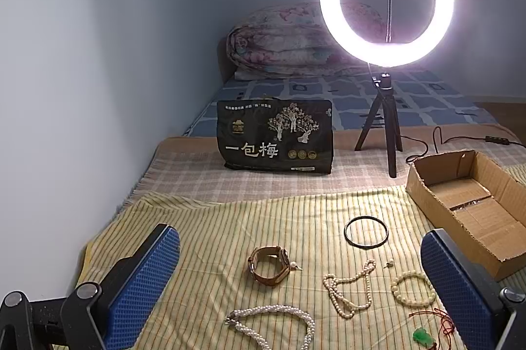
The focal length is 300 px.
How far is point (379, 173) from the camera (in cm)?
59.3
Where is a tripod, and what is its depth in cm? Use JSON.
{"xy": [387, 109], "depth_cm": 57.7}
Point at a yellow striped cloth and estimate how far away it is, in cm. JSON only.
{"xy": [198, 226], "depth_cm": 46.4}
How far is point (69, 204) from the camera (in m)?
0.37
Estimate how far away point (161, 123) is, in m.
0.72
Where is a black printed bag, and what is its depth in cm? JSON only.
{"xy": [276, 141], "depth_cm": 59.3}
